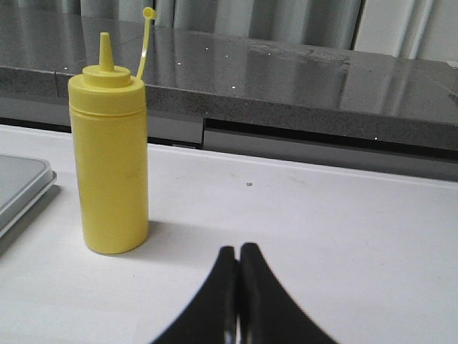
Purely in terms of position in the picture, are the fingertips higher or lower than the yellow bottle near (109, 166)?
Lower.
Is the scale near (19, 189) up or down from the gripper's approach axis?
Down.
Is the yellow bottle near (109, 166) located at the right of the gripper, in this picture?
No.
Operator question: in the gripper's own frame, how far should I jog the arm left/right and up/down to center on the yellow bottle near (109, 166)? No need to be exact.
Left by 11cm and down by 4cm.
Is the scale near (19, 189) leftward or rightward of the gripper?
Left.
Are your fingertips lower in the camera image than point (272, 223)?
Yes.
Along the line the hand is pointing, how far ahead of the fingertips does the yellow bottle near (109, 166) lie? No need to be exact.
Approximately 20cm.
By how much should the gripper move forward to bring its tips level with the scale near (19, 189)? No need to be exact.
Approximately 25cm.
